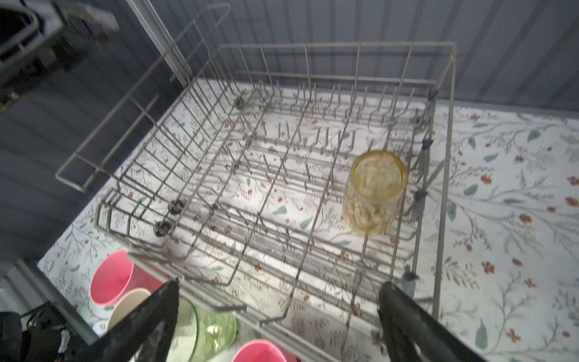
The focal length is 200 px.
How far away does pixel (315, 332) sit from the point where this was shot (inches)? The camera is 12.5 in from pixel (315, 332).
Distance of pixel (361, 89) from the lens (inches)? Pixel (361, 89) sits about 21.8 in away.
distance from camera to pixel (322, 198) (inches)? Somewhere near 16.3 in.
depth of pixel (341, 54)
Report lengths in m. I'd estimate 0.513 m.
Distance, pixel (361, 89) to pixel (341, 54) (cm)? It comes to 10.3 cm.
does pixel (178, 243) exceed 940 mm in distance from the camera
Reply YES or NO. NO
